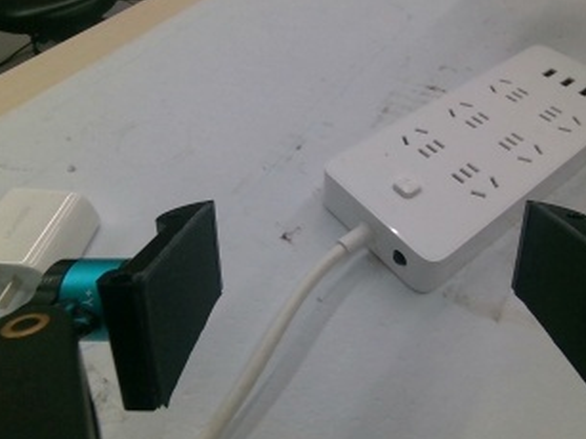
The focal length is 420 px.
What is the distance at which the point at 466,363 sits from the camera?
0.612 ft

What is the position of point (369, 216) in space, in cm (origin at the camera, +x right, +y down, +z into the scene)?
(4.0, -0.1, 21.1)

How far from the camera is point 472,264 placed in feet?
0.718

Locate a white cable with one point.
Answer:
(272, 336)

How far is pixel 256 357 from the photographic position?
0.624ft

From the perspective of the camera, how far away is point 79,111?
0.327 meters

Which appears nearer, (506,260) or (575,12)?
(506,260)

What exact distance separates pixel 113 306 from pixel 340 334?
144mm

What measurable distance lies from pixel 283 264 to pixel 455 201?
0.097 meters

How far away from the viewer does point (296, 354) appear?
0.196 m

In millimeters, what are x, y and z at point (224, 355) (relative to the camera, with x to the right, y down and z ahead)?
(-32, 64, 198)

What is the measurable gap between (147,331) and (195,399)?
130 millimetres

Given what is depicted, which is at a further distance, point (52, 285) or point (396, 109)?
point (396, 109)

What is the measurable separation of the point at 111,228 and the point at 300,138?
0.133m

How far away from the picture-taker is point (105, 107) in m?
0.327

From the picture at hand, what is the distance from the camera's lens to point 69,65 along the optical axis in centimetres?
38.8

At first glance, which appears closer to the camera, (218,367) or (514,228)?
(218,367)

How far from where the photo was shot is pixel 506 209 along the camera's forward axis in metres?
0.205
